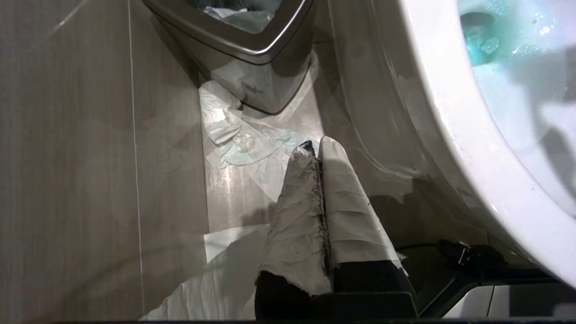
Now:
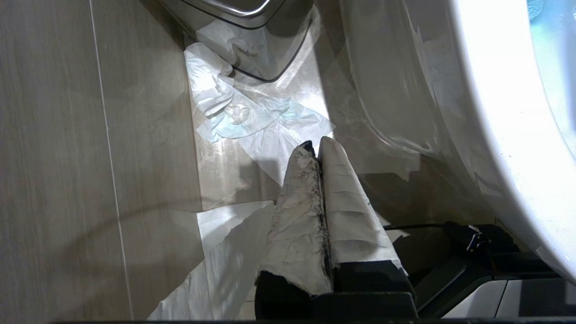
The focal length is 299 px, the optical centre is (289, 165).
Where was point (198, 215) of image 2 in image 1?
[205, 236]
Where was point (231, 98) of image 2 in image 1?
[239, 129]
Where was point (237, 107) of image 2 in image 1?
[244, 136]
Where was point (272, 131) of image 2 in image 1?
[275, 158]
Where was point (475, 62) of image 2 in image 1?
[430, 79]
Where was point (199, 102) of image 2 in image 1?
[210, 132]
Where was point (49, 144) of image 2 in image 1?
[92, 152]
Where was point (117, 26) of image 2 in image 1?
[148, 64]
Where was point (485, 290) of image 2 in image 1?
[474, 295]
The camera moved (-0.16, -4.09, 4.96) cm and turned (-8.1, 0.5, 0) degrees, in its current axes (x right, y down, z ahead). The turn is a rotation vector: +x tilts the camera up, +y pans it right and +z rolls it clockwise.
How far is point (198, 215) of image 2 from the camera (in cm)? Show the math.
In image 1: (205, 236)
Lens distortion: small
Without the rotation = (205, 236) rotated by (8.1, -0.5, 0) degrees = (204, 193)
Disparity in y = 193 - 215 = -22 px
Pixels from centre = 193 - 165 = 28 px
Depth = (focal length * move down - pixels from centre * move ahead) / disparity = (299 * (-4.09) - 28 * 4.96) / (-22) = (-1222.91 - 138.88) / (-22) = -1361.79 / (-22) = 61.9 cm
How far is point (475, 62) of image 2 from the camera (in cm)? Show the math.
In image 1: (430, 79)
Lens distortion: small
Without the rotation = (430, 79) rotated by (8.1, -0.5, 0) degrees = (434, 31)
Disparity in x = 434 - 475 = -41 px
Pixels from centre = 434 - 289 = 145 px
Depth = (focal length * move right - pixels from centre * move ahead) / disparity = (299 * (-0.16) - 145 * 4.96) / (-41) = (-47.84 - 719.2) / (-41) = -767.04 / (-41) = 18.7 cm
